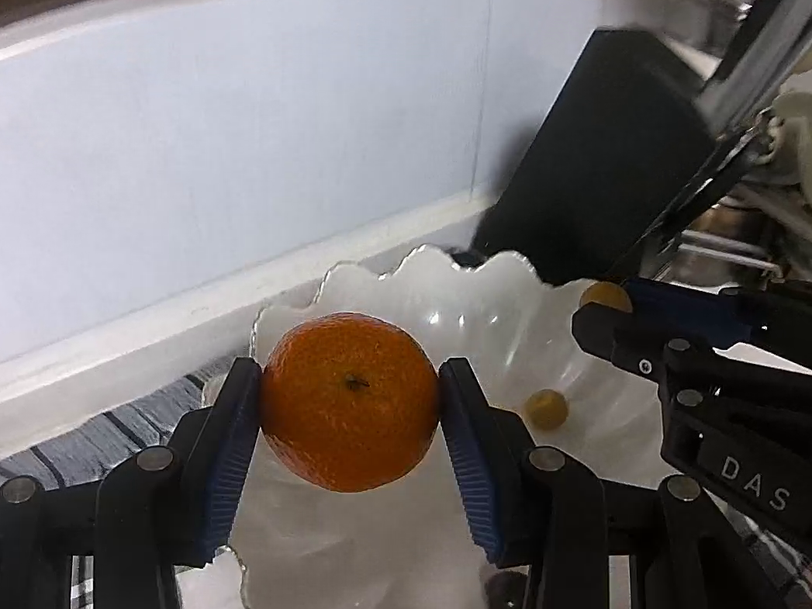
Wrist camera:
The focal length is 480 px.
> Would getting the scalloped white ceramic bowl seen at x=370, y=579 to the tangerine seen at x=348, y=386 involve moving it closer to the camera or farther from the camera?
closer
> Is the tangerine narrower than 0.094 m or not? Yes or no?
Yes.
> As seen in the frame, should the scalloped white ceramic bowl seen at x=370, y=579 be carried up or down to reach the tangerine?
up
